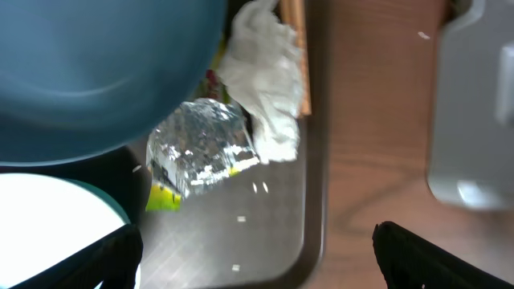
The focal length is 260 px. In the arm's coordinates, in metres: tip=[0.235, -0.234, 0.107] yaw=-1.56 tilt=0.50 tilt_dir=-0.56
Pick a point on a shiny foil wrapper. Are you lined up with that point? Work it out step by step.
Shiny foil wrapper: at (201, 151)
Where the gripper would land: (215, 182)
Error right in the picture ≈ -0.013 m
Error up in the picture ≈ 0.025 m
Picture right, in the arm's axes = (cos(yaw), sin(yaw)) = (cos(-1.56), sin(-1.56)) = (0.011, -1.000)
Picture up, in the arm's axes = (-sin(yaw), cos(yaw)) = (1.000, 0.011)
Move = error right * picture right + error up * picture up = -0.013 * (0.011, -1.000) + 0.025 * (1.000, 0.011) = (0.025, 0.013) m
Target = tip + move = (0.235, -0.234) + (0.025, 0.013) = (0.260, -0.221) m
Length of the move = sqrt(0.025^2 + 0.013^2) = 0.028 m
Lined up (within 0.02 m)? 0.028 >= 0.02, so no
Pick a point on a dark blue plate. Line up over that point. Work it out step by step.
Dark blue plate: at (106, 59)
Where the gripper would land: (215, 182)
Error right in the picture ≈ -0.077 m
Error up in the picture ≈ 0.089 m
Picture right, in the arm's axes = (cos(yaw), sin(yaw)) = (cos(-1.56), sin(-1.56)) = (0.011, -1.000)
Picture up, in the arm's axes = (-sin(yaw), cos(yaw)) = (1.000, 0.011)
Move = error right * picture right + error up * picture up = -0.077 * (0.011, -1.000) + 0.089 * (1.000, 0.011) = (0.088, 0.078) m
Target = tip + move = (0.235, -0.234) + (0.088, 0.078) = (0.323, -0.156) m
Length of the move = sqrt(0.088^2 + 0.078^2) = 0.118 m
Lined up before moving (within 0.02 m)? 0.118 >= 0.02, so no
